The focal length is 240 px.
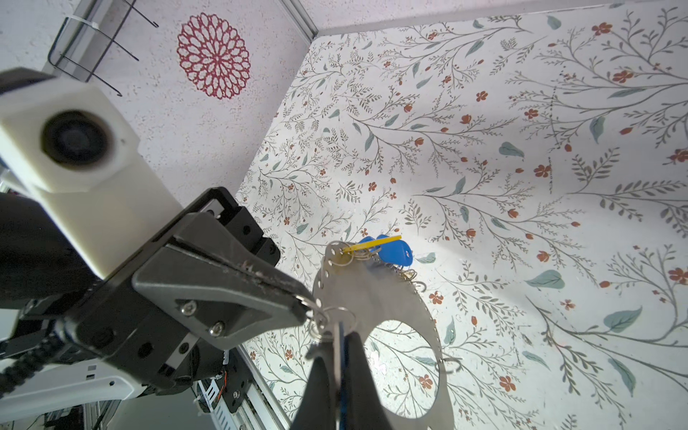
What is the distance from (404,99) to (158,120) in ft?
1.78

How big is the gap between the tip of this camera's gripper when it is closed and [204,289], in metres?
0.06

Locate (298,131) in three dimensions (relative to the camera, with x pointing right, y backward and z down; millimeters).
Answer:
(-108, -594, -179)

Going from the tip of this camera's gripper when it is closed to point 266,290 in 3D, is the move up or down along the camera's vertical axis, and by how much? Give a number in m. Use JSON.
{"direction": "up", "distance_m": 0.018}

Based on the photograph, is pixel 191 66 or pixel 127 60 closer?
pixel 127 60

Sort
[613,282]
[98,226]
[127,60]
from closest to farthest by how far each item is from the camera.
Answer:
[98,226]
[613,282]
[127,60]

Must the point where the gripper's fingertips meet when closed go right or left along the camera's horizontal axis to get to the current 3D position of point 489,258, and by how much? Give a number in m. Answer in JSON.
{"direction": "right", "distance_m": 0.187}

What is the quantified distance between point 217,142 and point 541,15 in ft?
2.32

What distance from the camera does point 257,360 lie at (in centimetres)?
45.2

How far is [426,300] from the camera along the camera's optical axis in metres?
0.33

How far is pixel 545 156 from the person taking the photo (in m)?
0.30

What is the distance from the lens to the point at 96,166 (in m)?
0.10

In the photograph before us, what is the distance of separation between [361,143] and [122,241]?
1.331ft

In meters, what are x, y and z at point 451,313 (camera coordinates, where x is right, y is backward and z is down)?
(0.140, -0.308, 0.126)

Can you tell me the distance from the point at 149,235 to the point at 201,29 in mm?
614

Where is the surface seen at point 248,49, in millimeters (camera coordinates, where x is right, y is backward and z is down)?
(-248, -635, -396)

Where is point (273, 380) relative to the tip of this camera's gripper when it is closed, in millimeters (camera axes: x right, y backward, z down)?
(-118, -325, 229)

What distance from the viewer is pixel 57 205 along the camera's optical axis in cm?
9.9

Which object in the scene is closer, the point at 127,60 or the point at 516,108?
the point at 516,108

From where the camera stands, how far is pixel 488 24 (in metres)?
0.40

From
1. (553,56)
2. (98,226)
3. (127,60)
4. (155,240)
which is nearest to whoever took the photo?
(98,226)

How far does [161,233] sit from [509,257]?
348 millimetres

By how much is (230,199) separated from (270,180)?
439 millimetres

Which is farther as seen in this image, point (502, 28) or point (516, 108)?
point (502, 28)

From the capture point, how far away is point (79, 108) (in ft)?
0.29

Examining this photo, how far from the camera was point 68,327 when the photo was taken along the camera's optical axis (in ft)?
0.32

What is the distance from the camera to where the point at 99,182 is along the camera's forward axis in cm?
9.9
